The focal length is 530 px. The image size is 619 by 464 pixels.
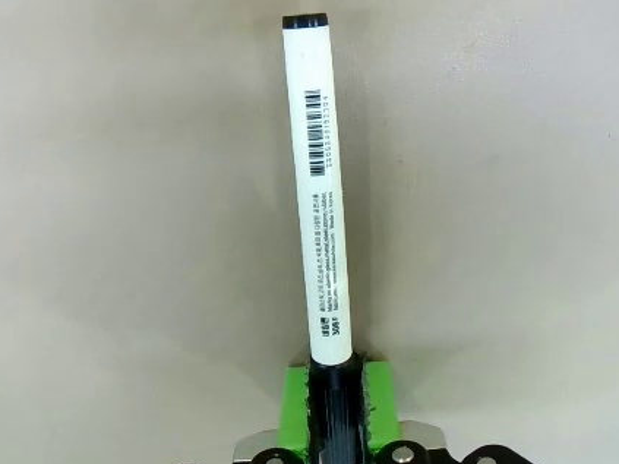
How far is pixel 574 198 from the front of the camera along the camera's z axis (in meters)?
0.13

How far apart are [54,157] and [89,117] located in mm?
16

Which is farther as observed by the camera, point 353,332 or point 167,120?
point 353,332

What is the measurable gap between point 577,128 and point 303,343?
0.315ft

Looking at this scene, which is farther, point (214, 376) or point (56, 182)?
point (214, 376)

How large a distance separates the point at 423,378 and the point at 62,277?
112 millimetres

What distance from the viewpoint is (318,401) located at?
144mm

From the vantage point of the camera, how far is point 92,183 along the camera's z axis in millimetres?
133

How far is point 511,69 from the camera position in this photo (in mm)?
119

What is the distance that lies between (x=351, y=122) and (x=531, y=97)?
1.81 inches

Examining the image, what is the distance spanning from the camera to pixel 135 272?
0.14 m

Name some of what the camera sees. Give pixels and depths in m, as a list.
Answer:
- white marker (321, 198): 0.118 m

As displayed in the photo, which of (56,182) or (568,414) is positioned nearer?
(56,182)

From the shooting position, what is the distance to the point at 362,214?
0.13 metres

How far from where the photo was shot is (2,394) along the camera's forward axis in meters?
0.17

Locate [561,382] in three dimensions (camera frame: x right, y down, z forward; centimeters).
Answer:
(8.2, 4.9, 15.4)

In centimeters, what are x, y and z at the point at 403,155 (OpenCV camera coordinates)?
(2.3, -1.9, 12.9)

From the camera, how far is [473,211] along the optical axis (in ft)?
0.44
